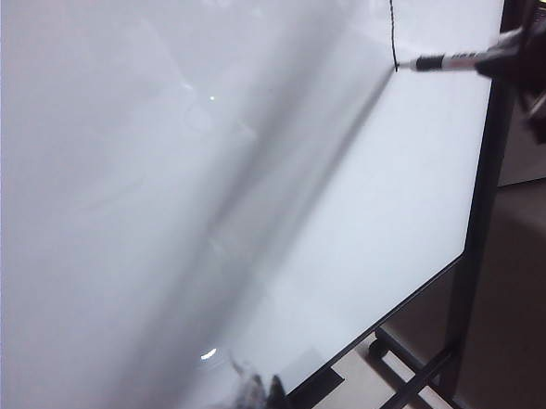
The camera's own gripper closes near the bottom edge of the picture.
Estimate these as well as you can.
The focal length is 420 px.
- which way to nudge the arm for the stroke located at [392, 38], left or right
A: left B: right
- B
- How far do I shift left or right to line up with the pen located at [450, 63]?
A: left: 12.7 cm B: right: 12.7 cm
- B
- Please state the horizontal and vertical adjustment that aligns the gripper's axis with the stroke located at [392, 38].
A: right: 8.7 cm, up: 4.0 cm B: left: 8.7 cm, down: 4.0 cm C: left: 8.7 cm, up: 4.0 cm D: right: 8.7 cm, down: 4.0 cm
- A
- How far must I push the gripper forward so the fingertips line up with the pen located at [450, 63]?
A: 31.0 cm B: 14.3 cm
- A
